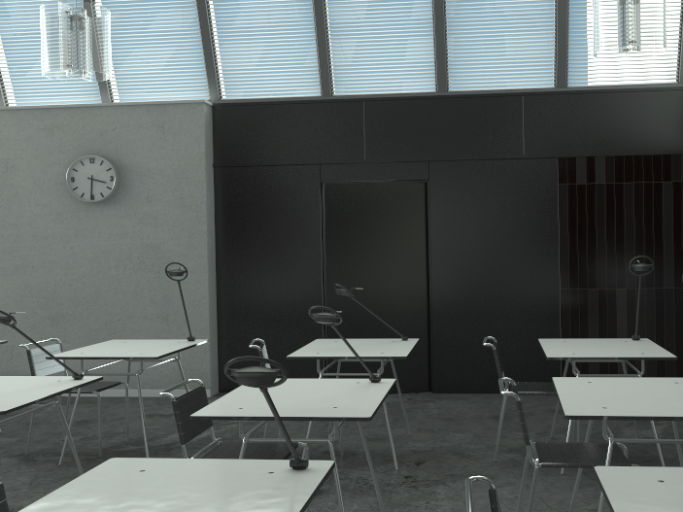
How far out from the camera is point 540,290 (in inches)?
281

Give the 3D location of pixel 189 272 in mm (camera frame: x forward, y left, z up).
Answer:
(7427, 1287, -140)

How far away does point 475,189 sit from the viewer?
23.7ft

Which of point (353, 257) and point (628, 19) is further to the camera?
point (353, 257)

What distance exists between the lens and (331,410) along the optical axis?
336cm

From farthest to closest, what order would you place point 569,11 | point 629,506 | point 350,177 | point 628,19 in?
point 350,177 → point 569,11 → point 628,19 → point 629,506

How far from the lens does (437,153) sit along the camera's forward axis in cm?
725

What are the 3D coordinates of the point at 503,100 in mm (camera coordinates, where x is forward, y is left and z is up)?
(7162, -1362, 1305)

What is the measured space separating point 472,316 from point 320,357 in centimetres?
261

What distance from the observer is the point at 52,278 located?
7.64 metres

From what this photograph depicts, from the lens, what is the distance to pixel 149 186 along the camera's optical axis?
7474mm

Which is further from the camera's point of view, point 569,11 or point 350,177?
point 350,177

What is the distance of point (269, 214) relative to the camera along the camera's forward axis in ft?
24.7

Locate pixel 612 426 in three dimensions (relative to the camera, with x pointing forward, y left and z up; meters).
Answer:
(5.86, -1.87, -1.18)

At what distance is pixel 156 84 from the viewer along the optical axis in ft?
25.1

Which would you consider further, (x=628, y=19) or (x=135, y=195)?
(x=135, y=195)

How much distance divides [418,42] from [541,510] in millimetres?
4280

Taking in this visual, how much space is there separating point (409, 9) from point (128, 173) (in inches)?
109

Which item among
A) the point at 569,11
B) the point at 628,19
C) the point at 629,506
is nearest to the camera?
the point at 629,506

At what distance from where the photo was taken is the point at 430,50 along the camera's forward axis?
7.15 m

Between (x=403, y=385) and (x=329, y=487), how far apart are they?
280cm

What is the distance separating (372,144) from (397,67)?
2.24 feet

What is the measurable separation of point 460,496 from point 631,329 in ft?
10.6
